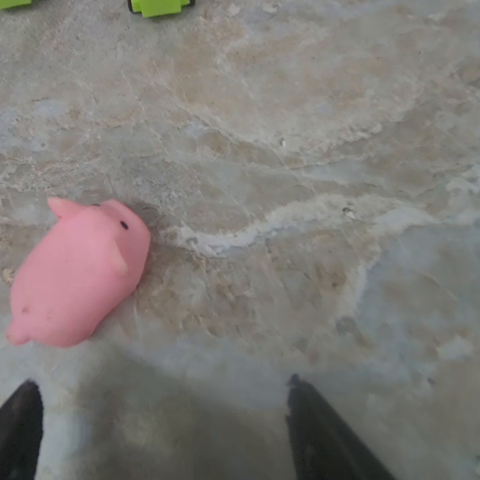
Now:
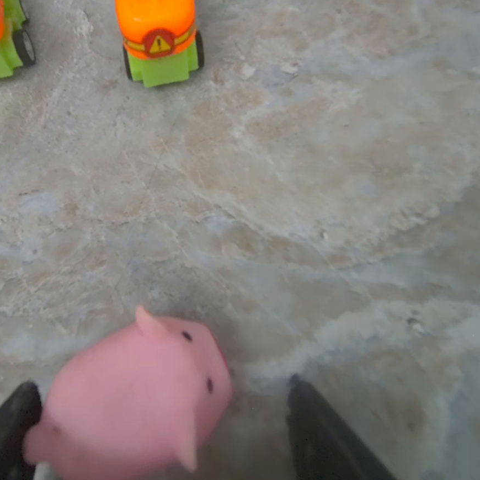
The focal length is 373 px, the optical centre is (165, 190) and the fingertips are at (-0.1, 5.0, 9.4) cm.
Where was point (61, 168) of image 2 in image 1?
[68, 81]
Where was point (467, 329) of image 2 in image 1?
[390, 218]
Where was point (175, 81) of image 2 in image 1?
[169, 14]
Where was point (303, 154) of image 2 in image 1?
[273, 78]
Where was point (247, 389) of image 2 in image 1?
[206, 252]
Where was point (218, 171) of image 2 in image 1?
[200, 89]
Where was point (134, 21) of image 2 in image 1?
out of view
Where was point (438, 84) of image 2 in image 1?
[397, 26]
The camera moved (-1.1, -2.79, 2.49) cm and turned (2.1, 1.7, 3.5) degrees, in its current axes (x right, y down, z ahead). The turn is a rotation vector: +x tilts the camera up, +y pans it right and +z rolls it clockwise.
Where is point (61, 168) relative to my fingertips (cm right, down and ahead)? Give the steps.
In image 1: (68, 81)
Lens distortion: small, but non-square pixels can throw off triangulation
Depth ≈ 13.6 cm
Right of the camera = (x − centre x) × depth ÷ focal length = (61 − 165) × 13.6 ÷ 373 = -3.8 cm
Down from the camera = (y − centre y) × depth ÷ focal length = (168 − 190) × 13.6 ÷ 373 = -0.8 cm
From the fingertips = (right, down, depth) − fingertips = (-3.8, -0.8, 13.6) − (-0.1, 5.0, 9.4) = (-3.7, -5.8, 4.2) cm
Would closing now pinch that exact spot? no
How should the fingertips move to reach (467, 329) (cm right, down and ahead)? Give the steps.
In image 1: (390, 218)
Lens distortion: small
With the camera's turn undone = (390, 218) rotated by (-2.1, -1.7, -3.5) degrees = (377, 218)
Shift in y = 218 − 329 = -111 px
Pixels from centre = 218 − 190 = 28 px
Depth = (focal length × move down − pixels from centre × move ahead) ÷ shift = (373 × (-2.79) − 28 × 2.49) ÷ (-111) = (-1040.67 − 69.72) ÷ (-111) = -1110.39 ÷ (-111) = 10.0 cm
Right of the camera ≈ 8.2 cm
Down from the camera ≈ 3.5 cm
From the fingertips = (right, down, depth) − fingertips = (8.2, 3.5, 10.0) − (-0.1, 5.0, 9.4) = (8.3, -1.5, 0.6) cm
Would closing now pinch that exact spot? no
